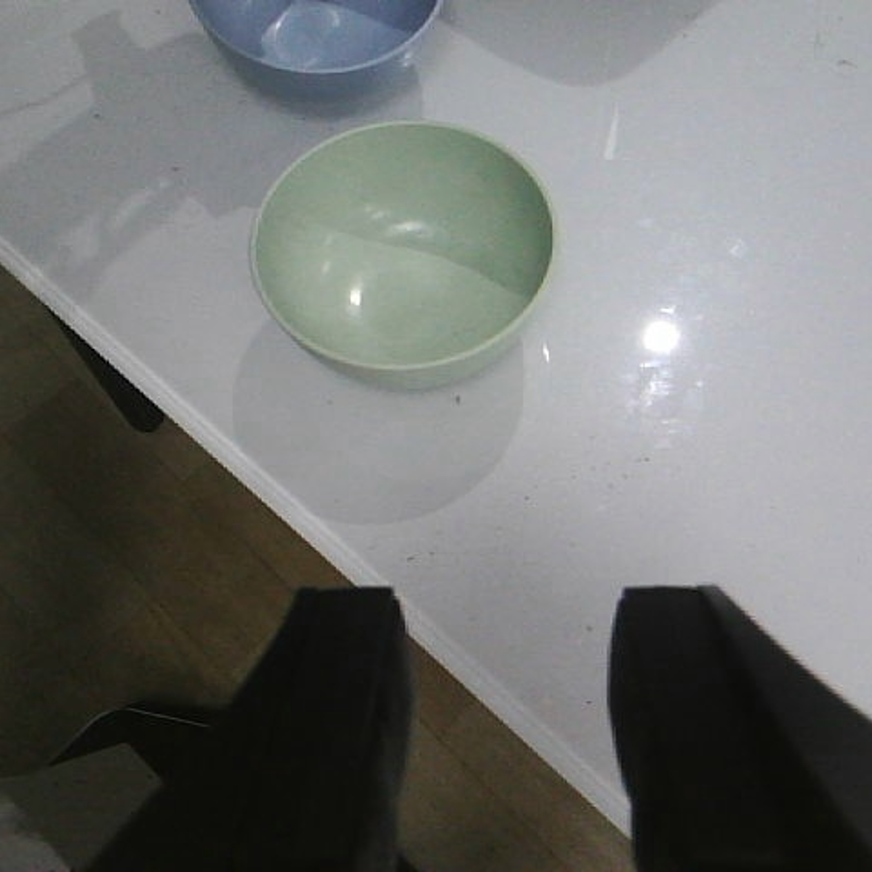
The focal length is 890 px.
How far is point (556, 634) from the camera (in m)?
0.370
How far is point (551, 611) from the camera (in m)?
0.374
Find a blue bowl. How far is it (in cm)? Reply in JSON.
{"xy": [298, 46], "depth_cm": 51.4}
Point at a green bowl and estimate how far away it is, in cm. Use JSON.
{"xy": [404, 240], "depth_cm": 45.7}
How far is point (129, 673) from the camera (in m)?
1.070
